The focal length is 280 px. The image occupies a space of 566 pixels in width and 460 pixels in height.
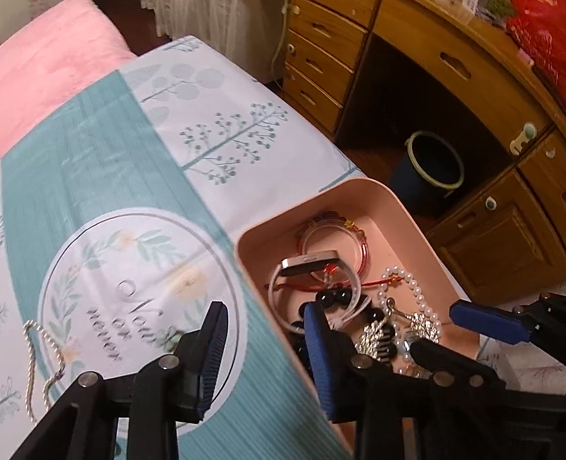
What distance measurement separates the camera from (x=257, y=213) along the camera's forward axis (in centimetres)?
23.9

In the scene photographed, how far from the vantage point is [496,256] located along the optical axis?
0.64m

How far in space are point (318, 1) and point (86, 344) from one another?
96.5 cm

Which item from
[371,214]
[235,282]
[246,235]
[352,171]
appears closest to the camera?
[246,235]

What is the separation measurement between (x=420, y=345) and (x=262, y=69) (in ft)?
3.96

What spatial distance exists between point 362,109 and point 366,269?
0.88m

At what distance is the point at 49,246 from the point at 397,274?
33.5cm

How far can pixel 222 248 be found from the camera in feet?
0.73

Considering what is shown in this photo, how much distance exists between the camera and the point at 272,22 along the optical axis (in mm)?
854

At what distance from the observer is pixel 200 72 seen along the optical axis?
1.006 feet

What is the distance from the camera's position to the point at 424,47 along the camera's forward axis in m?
0.50

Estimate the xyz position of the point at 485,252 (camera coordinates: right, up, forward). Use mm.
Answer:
(608, -65, 669)

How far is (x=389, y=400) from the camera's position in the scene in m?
0.06

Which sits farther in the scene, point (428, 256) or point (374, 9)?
point (374, 9)

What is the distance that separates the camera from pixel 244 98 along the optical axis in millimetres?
292

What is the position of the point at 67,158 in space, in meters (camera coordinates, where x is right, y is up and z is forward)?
(-0.250, 0.085, 0.246)

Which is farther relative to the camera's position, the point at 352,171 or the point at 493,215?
the point at 493,215

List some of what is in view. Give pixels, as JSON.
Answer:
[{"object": "chain", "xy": [30, 370]}]
